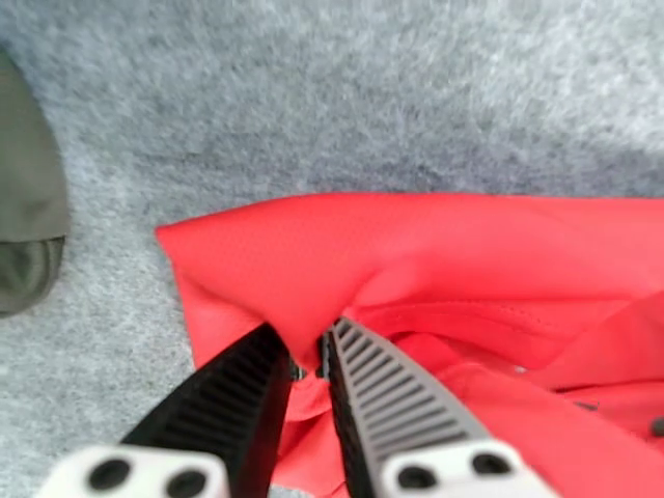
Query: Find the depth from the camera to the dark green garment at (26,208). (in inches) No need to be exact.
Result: The depth is 5in.
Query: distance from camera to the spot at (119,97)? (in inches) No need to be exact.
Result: It's about 5in away.
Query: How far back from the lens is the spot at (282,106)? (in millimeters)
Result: Maybe 128mm.
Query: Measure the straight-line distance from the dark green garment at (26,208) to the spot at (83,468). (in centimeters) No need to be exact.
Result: About 9cm.
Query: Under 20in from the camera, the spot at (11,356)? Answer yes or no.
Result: yes
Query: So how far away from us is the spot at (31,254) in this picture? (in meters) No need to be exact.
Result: I'd estimate 0.14m.
